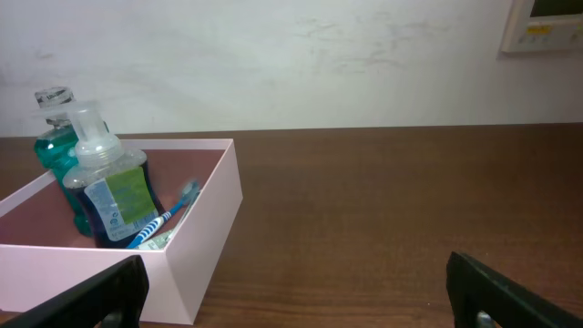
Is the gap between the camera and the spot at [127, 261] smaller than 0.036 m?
Nope.

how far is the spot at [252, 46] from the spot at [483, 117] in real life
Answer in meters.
Roughly 0.474 m in a straight line.

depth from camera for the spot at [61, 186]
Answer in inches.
It's 13.0 in away.

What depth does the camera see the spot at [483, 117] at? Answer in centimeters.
Roughly 58.6 cm.

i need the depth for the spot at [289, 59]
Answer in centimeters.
About 55.7 cm from the camera.

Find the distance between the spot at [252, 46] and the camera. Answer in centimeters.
Around 55.1 cm.

